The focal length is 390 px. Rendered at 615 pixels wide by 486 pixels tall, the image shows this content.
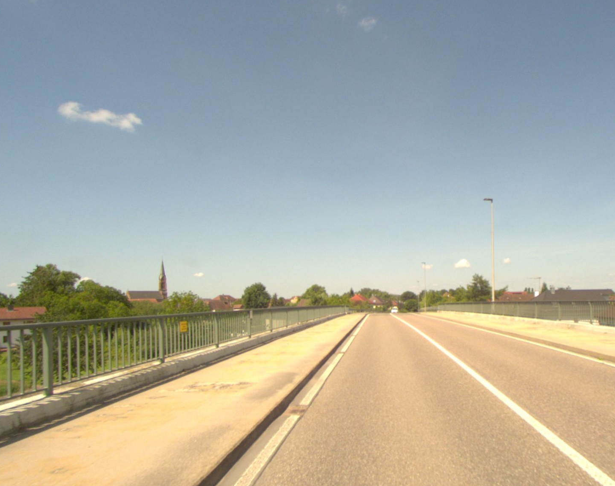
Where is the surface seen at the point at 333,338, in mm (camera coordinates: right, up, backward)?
(1080, -3785, -15242)

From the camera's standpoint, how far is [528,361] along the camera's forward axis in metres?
8.43

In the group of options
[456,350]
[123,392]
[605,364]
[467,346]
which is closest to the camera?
[123,392]

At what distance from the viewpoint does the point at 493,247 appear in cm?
2549

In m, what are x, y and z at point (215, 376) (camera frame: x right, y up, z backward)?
(-1.83, -2.75, -8.12)

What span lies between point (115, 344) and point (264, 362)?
3.97 metres

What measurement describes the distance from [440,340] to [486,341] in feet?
5.81

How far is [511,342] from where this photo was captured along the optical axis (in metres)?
12.3

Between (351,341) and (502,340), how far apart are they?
5.83m

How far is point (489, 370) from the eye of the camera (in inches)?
303

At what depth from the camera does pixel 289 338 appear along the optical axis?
1545 cm

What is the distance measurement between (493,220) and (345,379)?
2223cm

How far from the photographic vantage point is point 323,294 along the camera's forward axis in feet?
226

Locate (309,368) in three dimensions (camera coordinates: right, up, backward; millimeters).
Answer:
(67, -2810, -8590)

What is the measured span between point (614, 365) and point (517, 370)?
205 centimetres

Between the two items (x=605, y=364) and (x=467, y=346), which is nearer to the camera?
(x=605, y=364)

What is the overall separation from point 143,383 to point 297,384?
8.26 ft

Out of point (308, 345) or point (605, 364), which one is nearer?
point (605, 364)

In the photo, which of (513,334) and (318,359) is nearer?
(318,359)

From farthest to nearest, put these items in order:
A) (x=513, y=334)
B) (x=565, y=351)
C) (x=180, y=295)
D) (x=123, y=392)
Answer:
1. (x=180, y=295)
2. (x=513, y=334)
3. (x=565, y=351)
4. (x=123, y=392)

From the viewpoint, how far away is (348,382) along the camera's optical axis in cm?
756

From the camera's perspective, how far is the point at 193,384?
24.2 ft

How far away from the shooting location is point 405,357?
33.9 ft
